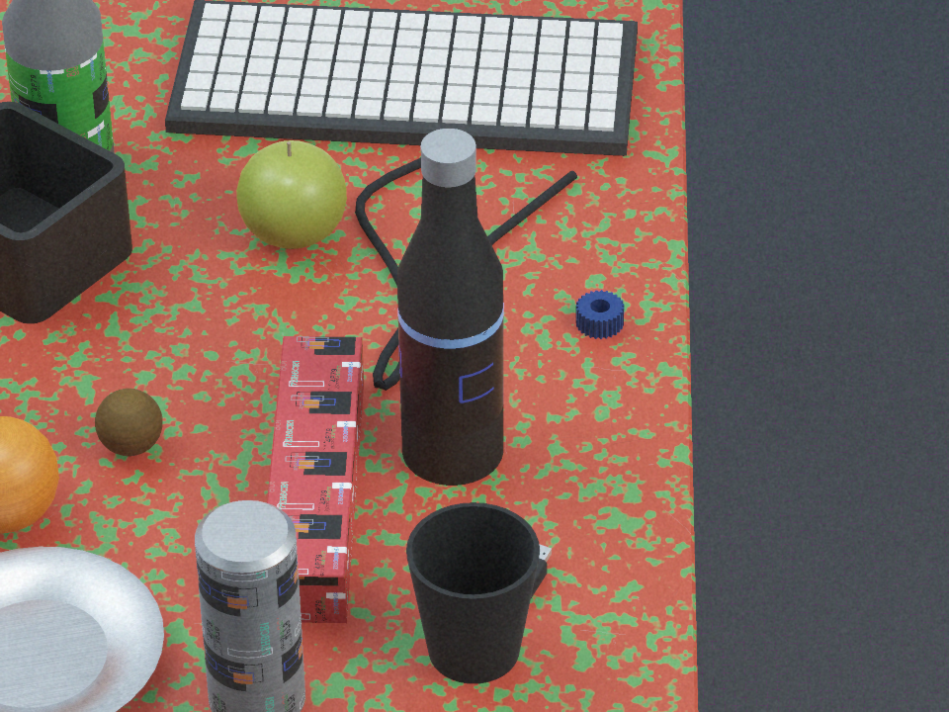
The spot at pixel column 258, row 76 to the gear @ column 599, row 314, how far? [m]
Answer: 0.32
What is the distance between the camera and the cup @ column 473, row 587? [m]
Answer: 1.93
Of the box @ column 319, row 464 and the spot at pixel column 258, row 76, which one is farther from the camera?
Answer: spot at pixel column 258, row 76
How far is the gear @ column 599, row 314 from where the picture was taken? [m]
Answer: 2.11
